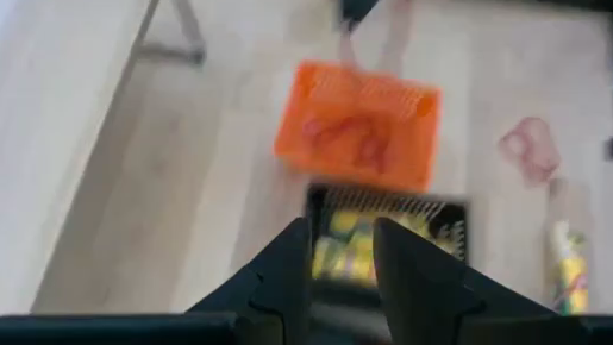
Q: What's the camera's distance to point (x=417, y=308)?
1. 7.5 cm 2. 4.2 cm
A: 1
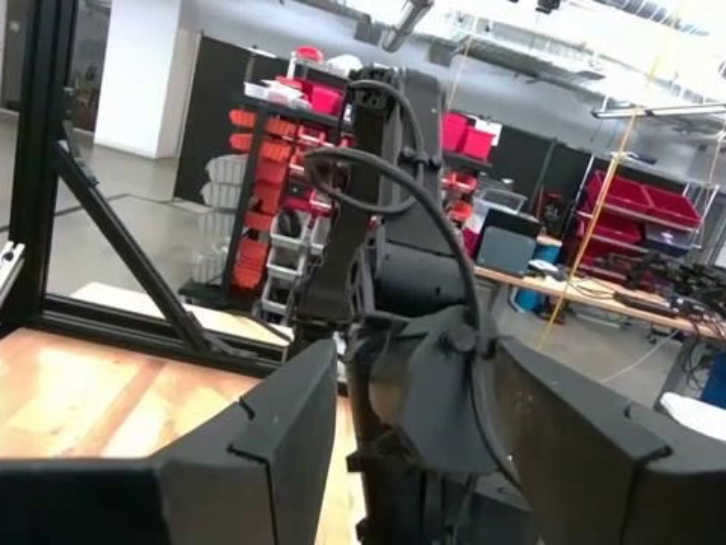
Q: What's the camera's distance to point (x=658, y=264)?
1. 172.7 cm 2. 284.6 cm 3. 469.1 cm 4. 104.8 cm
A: 2
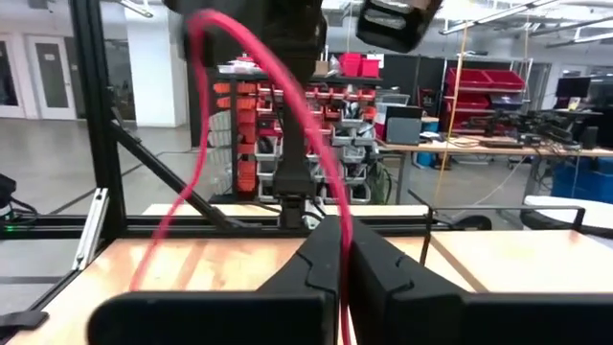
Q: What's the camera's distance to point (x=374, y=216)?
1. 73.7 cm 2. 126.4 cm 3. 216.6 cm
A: 1
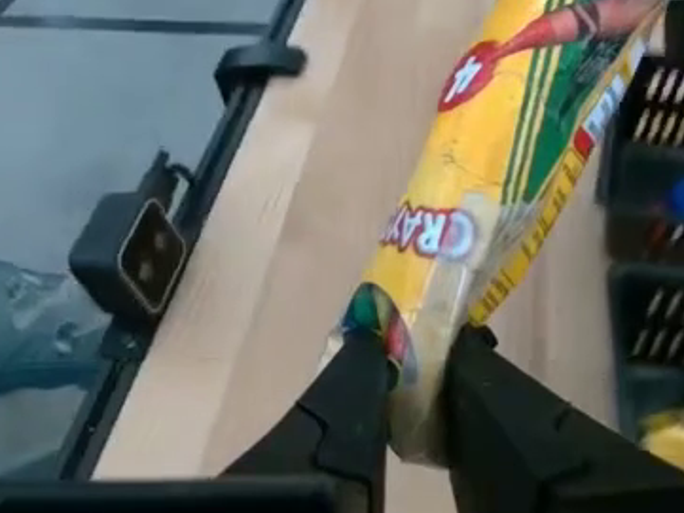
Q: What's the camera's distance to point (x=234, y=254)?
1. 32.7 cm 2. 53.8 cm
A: 1
